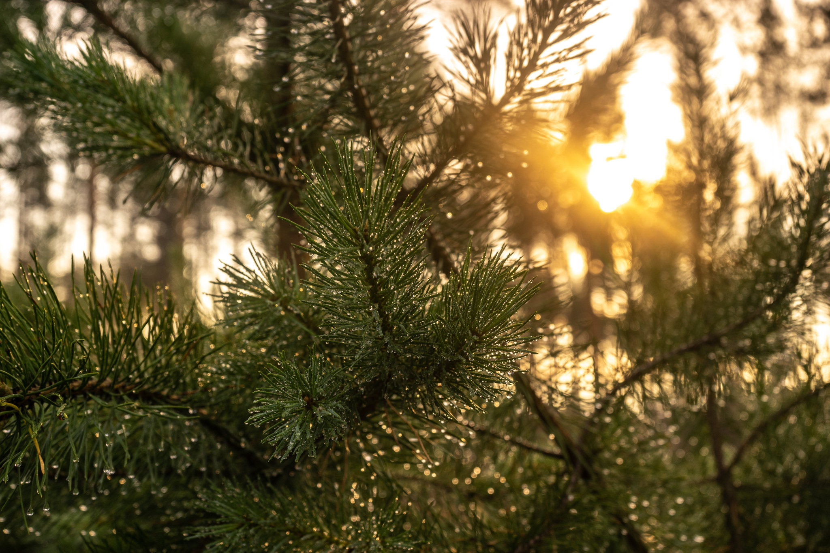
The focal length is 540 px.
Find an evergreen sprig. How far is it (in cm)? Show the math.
Position in the image: (302, 406)
Opposite edges: (285, 457), (317, 353)
Apparent size = sqrt((317 - 285)^2 + (457 - 353)^2) = 109 px
Real size: about 8.0 cm
Depth = focal length * real size / apparent size = 540 * 8.0 / 109 = 39.6 cm
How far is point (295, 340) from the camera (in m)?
0.53
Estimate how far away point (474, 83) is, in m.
0.57
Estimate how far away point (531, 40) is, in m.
0.52
